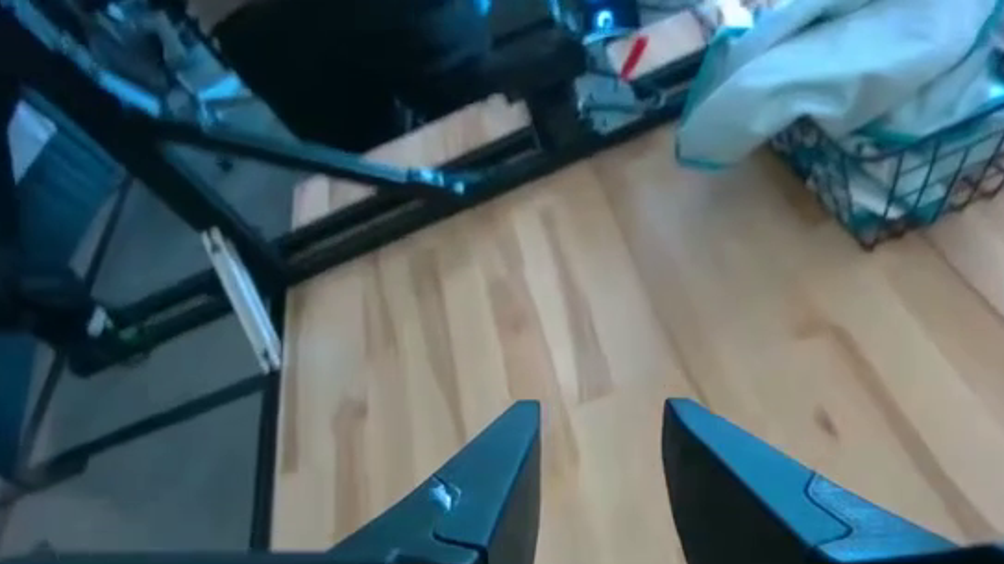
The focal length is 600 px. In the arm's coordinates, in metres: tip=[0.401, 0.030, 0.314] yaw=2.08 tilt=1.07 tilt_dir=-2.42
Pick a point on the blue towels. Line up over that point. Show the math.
Blue towels: at (840, 74)
Going straight down, the gripper lands: below the image
Error right in the image: about 0.127 m
Error up in the image: about 0.334 m
Image right, in the arm's axes = (cos(yaw), sin(yaw)) = (cos(2.08), sin(2.08)) = (-0.487, 0.873)
Image up, in the arm's axes = (-sin(yaw), cos(yaw)) = (-0.873, -0.487)
Move = error right * image right + error up * image up = 0.127 * (-0.487, 0.873) + 0.334 * (-0.873, -0.487) = (-0.353, -0.052) m
New position = tip + move = (0.401, 0.030) + (-0.353, -0.052) = (0.048, -0.022) m
Length of the move = sqrt((-0.353)^2 + (-0.052)^2) = 0.357 m
Lined up already (within 0.02 m)? 0.357 >= 0.02, so no
